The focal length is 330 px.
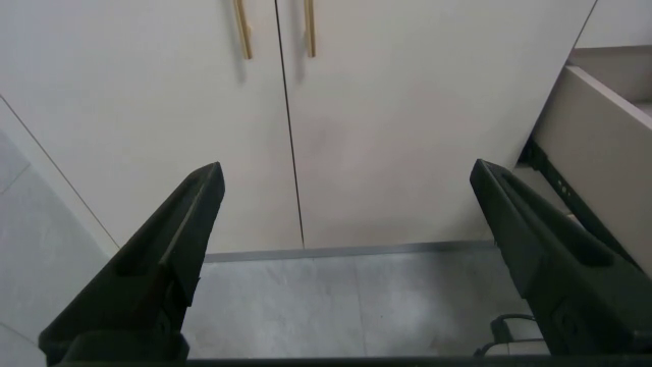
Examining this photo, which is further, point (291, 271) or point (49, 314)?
point (291, 271)

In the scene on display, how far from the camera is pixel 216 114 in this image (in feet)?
1.57

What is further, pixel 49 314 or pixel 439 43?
pixel 49 314

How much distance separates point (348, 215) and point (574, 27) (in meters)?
0.44

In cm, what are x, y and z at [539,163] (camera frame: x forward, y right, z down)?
(56.2, 36.9, -3.7)

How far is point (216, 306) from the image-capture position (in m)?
0.74

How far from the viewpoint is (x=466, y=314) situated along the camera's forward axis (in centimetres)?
72.9

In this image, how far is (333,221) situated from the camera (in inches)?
25.95

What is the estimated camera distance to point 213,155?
52.9 centimetres

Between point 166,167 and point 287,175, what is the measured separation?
0.648 ft

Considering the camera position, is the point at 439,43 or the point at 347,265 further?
the point at 347,265

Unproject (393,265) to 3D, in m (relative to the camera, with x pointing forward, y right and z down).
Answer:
(0.811, 0.171, 0.197)

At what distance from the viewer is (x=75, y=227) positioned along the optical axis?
0.61 metres

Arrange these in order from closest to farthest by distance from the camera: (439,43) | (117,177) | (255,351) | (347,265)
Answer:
(439,43)
(117,177)
(255,351)
(347,265)

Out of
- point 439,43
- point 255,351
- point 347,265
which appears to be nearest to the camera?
point 439,43

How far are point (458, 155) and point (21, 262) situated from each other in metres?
0.73

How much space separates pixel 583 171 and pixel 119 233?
2.661ft

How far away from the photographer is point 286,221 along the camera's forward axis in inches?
25.46

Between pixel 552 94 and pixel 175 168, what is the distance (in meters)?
0.61

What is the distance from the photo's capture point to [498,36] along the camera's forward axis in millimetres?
428

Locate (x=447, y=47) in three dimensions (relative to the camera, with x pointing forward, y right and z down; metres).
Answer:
(0.433, 0.162, -0.181)

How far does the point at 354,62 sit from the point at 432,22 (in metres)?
0.11

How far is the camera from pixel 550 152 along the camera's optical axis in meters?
0.53
